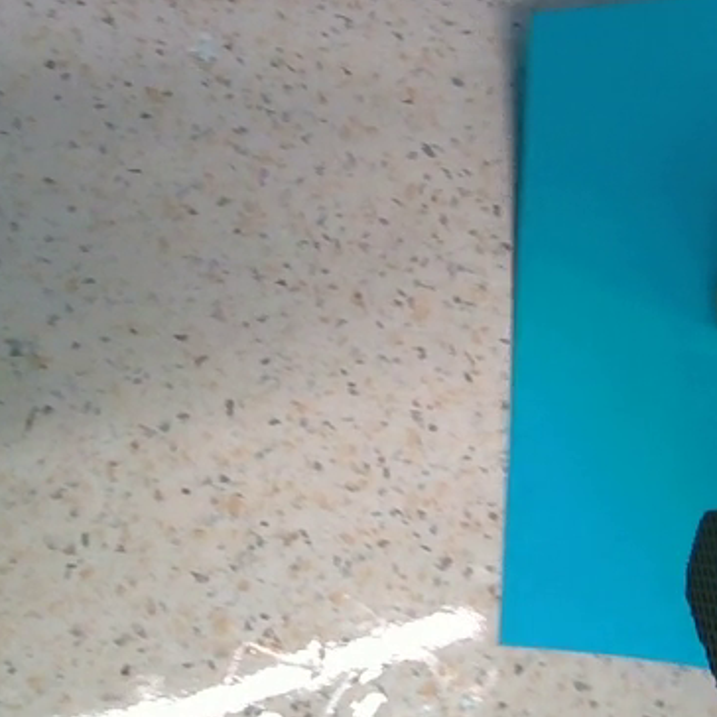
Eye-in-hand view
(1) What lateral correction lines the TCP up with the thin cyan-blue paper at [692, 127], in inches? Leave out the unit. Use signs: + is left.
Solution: -4.1
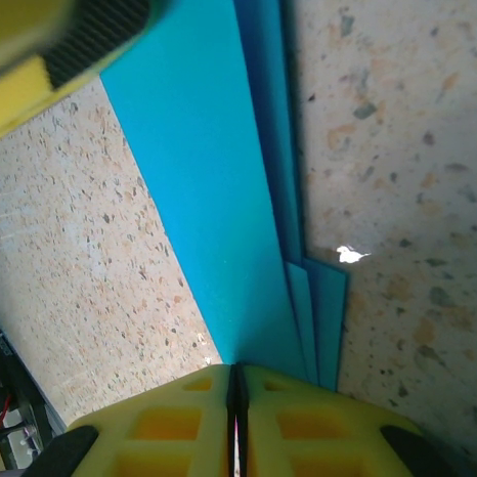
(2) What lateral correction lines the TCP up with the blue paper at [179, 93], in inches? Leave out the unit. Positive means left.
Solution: 0.5
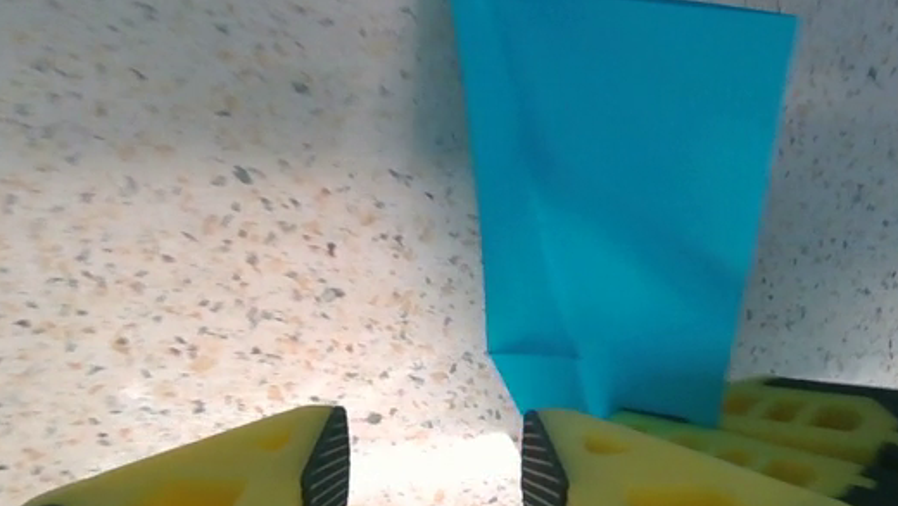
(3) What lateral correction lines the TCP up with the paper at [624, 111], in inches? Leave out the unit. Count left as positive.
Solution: -1.7
